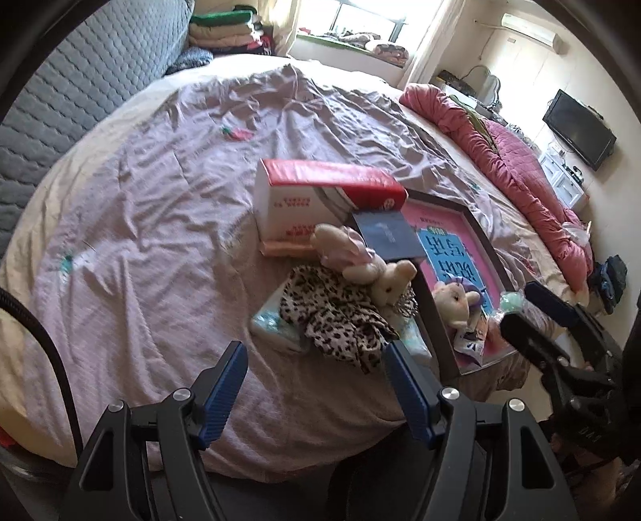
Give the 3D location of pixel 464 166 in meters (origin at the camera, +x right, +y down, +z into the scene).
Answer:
(0.541, -0.423, 0.721)

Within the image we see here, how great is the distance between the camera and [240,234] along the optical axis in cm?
27.3

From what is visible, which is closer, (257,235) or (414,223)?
(257,235)

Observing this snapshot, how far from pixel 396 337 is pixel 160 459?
22.7cm

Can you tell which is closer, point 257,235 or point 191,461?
point 191,461

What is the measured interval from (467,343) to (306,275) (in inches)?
8.31

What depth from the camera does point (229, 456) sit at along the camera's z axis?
0.508 feet

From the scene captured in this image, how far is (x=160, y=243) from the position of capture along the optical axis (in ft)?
0.764

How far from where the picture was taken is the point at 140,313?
0.186 metres

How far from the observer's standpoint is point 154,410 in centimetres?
6.5

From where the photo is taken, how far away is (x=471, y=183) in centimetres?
59.8

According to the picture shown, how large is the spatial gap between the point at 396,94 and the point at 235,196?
147.5 centimetres

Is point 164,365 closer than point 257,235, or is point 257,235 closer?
point 164,365

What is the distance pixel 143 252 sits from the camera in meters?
0.221

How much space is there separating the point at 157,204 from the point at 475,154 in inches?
44.15

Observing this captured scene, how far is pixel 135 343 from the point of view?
0.170m

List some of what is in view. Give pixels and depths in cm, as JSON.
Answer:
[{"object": "pale plastic-wrapped pack", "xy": [272, 320], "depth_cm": 21.1}, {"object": "pink dress", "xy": [360, 261], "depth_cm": 20.3}, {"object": "wrinkled lilac sheet", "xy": [160, 209], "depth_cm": 26.1}, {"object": "leopard-print cloth", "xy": [332, 316], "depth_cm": 18.9}]

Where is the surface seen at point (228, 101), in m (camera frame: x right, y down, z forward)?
(-0.219, -0.440, 0.457)
